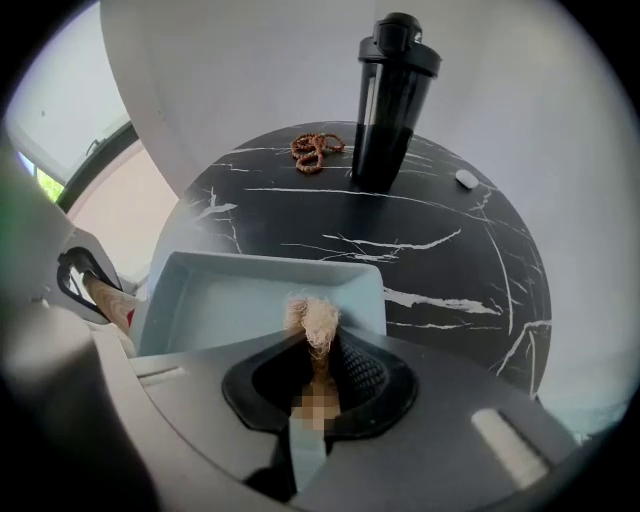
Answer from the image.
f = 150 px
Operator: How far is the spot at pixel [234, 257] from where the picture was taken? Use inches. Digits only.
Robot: 4.5
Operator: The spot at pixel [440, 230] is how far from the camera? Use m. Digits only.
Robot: 0.175
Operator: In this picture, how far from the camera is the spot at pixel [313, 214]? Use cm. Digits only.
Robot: 18.7
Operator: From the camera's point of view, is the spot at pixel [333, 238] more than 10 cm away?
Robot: Yep
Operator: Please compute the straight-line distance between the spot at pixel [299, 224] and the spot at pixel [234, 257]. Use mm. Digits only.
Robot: 88
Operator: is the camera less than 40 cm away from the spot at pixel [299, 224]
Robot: Yep
